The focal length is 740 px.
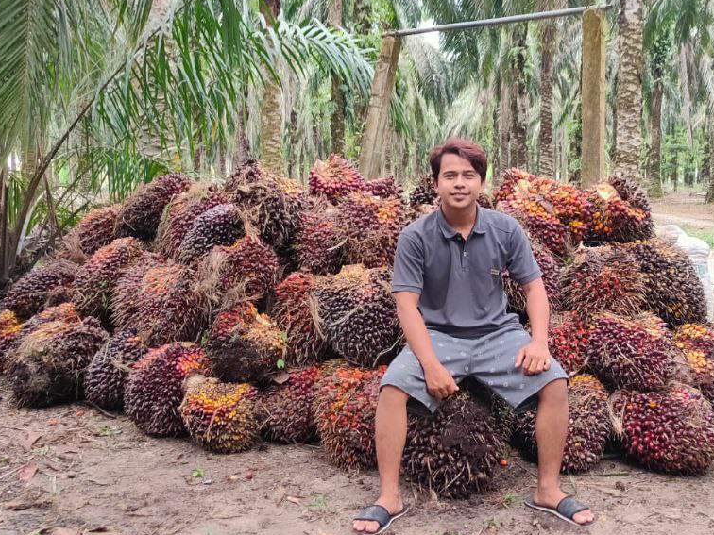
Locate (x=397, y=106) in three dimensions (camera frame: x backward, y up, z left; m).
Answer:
(-7.25, 1.59, -0.40)

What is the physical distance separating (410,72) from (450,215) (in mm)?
23456

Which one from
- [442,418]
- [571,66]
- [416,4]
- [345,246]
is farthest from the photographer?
[571,66]

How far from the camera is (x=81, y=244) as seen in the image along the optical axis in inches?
187

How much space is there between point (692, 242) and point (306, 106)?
2213cm

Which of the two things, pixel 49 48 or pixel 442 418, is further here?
pixel 49 48

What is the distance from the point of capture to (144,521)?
2.52 metres

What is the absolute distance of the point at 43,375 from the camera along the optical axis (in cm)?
373

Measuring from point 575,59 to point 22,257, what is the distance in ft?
89.4

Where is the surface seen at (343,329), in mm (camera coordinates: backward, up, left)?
(-3047, -257, 53)

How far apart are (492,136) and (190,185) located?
36.1m

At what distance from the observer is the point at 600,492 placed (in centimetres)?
261

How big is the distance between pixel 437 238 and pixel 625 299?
97 cm

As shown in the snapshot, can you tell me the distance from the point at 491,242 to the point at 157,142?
17.0 feet

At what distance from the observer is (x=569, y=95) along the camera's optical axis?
111 ft

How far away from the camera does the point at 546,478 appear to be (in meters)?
2.47

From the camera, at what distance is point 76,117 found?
6.31 m

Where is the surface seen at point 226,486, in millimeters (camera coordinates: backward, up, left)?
(-2795, -820, 485)

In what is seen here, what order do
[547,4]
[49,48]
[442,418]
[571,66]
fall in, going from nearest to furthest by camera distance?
1. [442,418]
2. [49,48]
3. [547,4]
4. [571,66]

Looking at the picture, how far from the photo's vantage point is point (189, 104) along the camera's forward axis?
194 inches

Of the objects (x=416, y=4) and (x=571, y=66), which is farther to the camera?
(x=571, y=66)

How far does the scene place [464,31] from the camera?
19984mm

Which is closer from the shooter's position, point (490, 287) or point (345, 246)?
point (490, 287)
